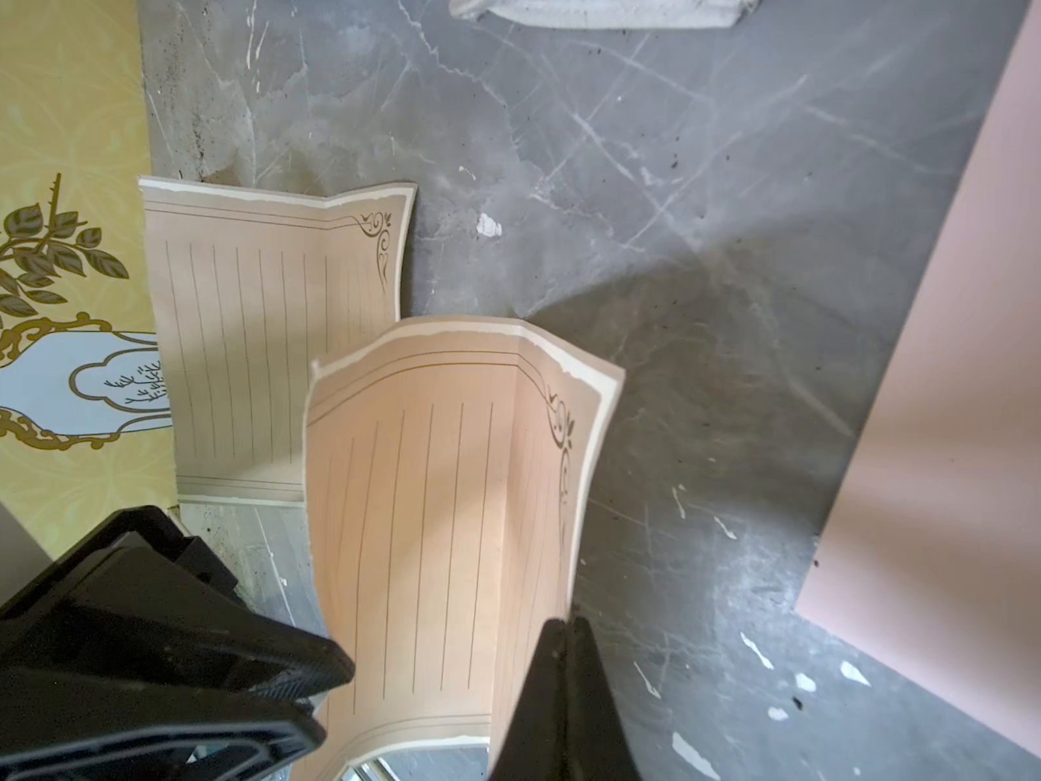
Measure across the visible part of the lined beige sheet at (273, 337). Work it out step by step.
Physical size ≈ 18.1 cm
Edge pixels: (270, 501), (277, 193)
Size in the image = √((277 - 270)² + (501 - 193)²) = 308 px
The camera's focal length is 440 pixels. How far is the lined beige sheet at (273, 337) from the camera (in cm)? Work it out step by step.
Depth = focal length · physical size / size in the image = 440 · 18.1 / 308 = 25.9 cm
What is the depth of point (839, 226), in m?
0.108
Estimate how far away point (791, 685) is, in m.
0.123
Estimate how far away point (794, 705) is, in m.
0.123
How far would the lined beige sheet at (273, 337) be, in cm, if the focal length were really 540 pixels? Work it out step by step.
Depth = focal length · physical size / size in the image = 540 · 18.1 / 308 = 31.7 cm
